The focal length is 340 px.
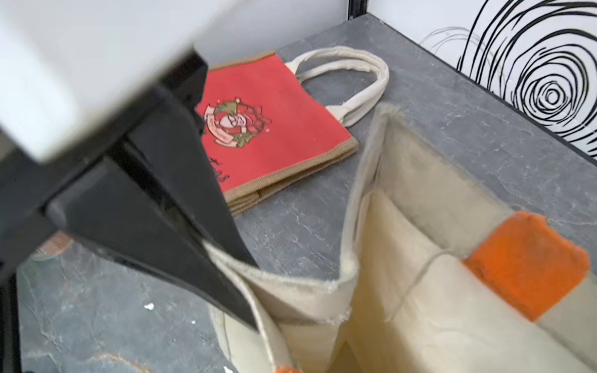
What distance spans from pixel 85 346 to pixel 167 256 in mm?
331

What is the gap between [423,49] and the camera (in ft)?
2.235

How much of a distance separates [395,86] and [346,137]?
0.535ft

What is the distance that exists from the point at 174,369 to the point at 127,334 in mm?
68

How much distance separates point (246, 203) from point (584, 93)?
0.477 meters

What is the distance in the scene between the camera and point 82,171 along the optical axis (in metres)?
0.091

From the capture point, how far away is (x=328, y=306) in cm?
10.8

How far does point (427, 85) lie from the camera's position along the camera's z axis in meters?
0.586

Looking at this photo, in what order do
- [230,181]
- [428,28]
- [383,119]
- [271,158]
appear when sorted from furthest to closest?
[428,28] > [271,158] > [230,181] > [383,119]

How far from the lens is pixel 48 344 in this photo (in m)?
0.339

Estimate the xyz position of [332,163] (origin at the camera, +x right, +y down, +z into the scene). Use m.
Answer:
(0.046, -0.027, 0.479)

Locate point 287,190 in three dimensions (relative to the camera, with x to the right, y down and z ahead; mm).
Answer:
(-15, 7, 458)

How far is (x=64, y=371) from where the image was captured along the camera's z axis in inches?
12.64

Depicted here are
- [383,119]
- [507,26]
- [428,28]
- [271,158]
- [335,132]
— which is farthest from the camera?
[428,28]

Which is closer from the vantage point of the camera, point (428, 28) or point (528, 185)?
point (528, 185)

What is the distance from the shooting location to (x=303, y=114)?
0.522 m

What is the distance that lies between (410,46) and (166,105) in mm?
644

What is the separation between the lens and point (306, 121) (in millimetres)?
513

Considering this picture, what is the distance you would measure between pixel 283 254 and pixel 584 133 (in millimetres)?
453

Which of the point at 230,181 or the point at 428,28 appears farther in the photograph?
the point at 428,28

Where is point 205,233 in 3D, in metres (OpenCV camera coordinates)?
(-0.030, 0.015, 0.109)

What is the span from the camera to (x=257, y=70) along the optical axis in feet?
1.916

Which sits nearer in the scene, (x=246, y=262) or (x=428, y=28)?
(x=246, y=262)
